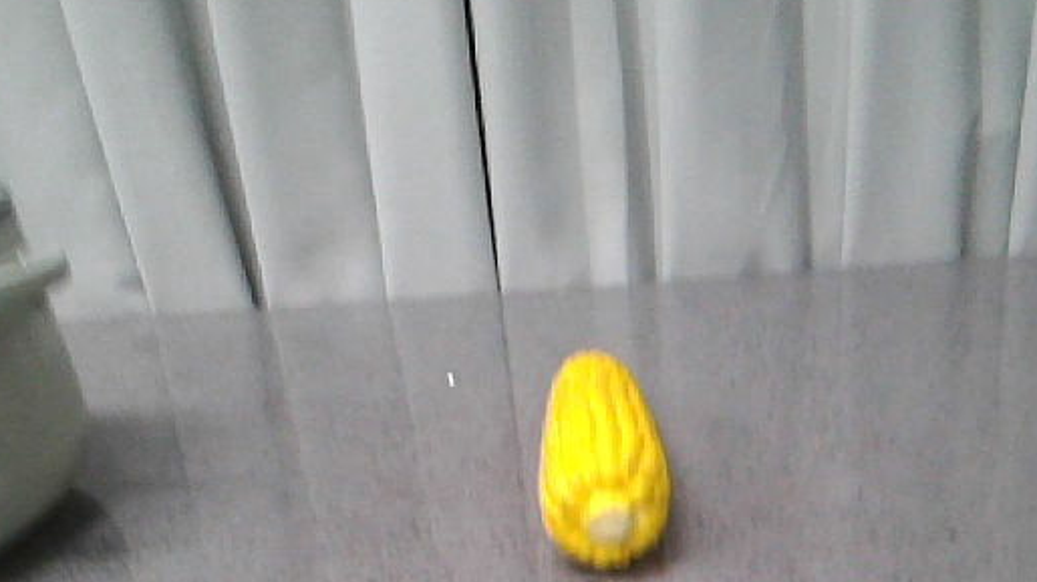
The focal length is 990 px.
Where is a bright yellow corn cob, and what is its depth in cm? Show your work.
Position in the image: (605, 472)
Opposite edges: (540, 460), (665, 460)
Apparent span = 665 - 540 = 125 px
Real span ≈ 5.1 cm
Distance = focal length · real span / apparent span = 990 · 5.1 / 125 = 40.4 cm
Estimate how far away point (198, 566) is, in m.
0.415
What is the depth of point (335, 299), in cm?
80.5
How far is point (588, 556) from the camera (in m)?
0.376
